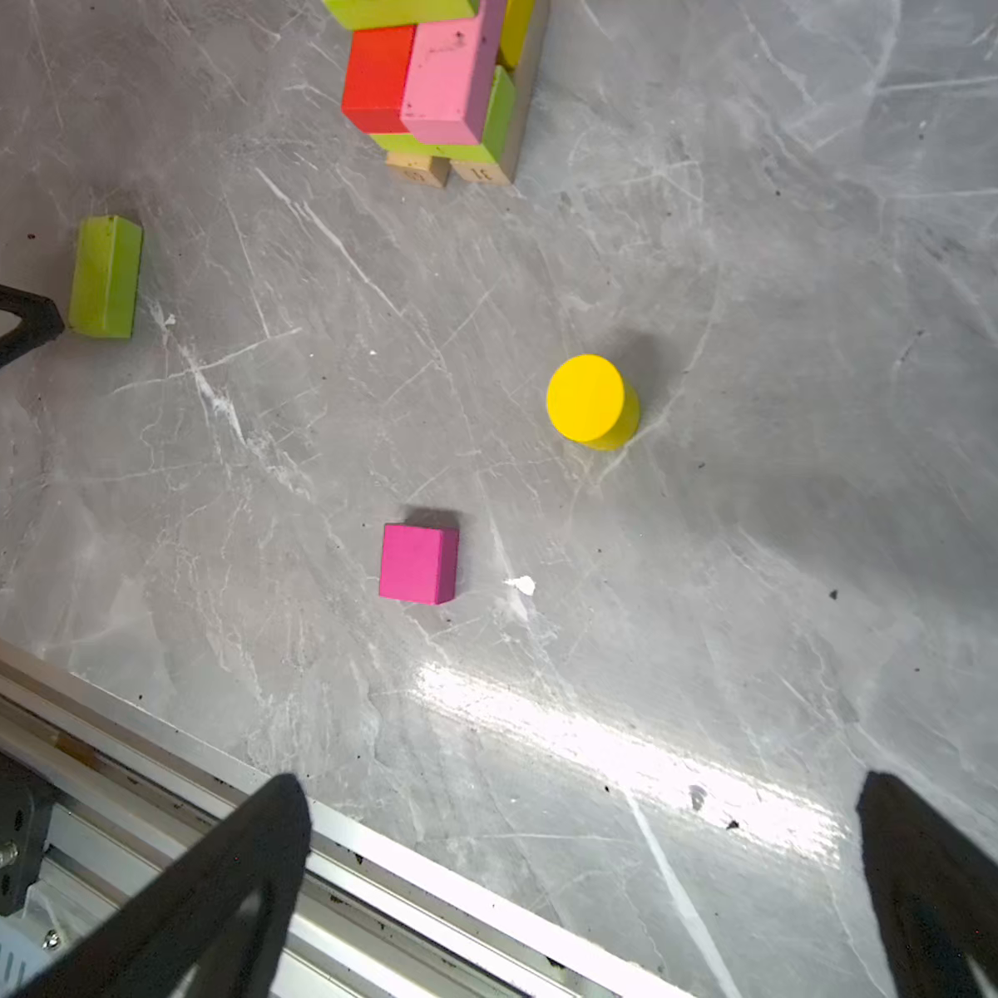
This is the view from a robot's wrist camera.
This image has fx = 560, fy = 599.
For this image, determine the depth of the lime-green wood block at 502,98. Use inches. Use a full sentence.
The z-distance from the camera to the lime-green wood block at 502,98 is 9.1 in.
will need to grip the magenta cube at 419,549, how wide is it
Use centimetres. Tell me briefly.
In reality, the magenta cube at 419,549 is 3.3 cm wide.
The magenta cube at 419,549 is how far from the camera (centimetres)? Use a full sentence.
From the viewpoint of this photo, the magenta cube at 419,549 is 23.9 cm away.
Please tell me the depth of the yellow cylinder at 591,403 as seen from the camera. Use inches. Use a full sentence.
The yellow cylinder at 591,403 lies at roughly 8.0 in from the camera.
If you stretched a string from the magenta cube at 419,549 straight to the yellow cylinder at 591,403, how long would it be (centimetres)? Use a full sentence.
From the magenta cube at 419,549 to the yellow cylinder at 591,403 it is 9.7 cm.
